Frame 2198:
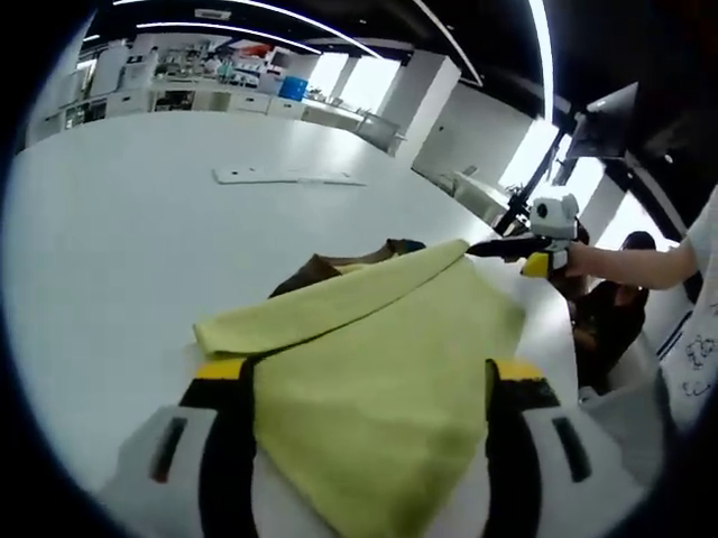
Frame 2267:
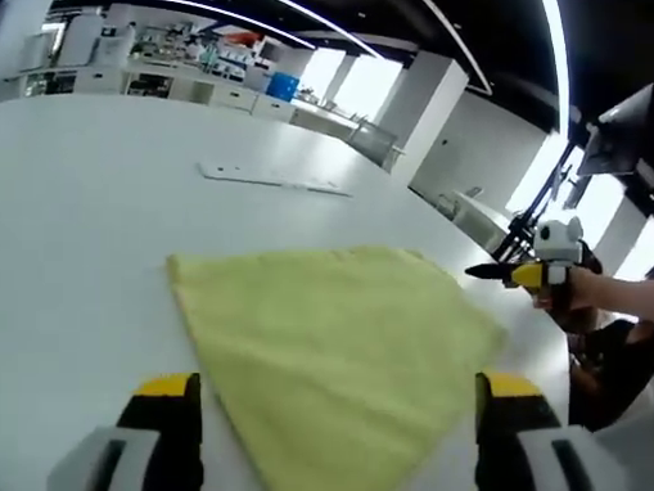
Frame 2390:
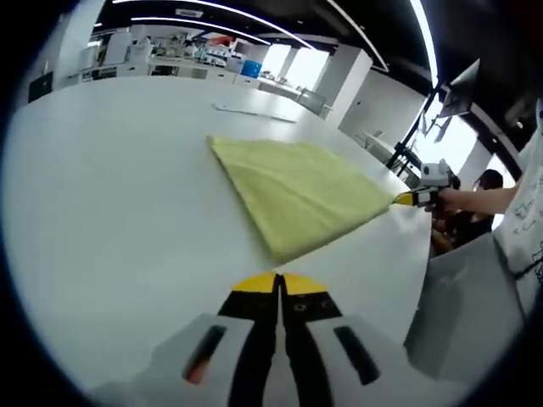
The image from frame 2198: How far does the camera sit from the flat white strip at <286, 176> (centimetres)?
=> about 34 cm
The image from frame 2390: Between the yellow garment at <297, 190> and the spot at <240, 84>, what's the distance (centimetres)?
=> about 245 cm
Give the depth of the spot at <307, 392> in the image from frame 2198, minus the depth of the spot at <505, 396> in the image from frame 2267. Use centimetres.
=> 4 cm
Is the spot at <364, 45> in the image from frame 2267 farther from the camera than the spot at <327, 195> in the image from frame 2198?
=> yep
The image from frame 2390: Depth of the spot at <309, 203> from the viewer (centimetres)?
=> about 23 cm
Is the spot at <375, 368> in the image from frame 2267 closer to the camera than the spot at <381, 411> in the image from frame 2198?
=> nope
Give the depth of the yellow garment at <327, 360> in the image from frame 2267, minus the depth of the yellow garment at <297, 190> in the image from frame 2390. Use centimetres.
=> -7 cm
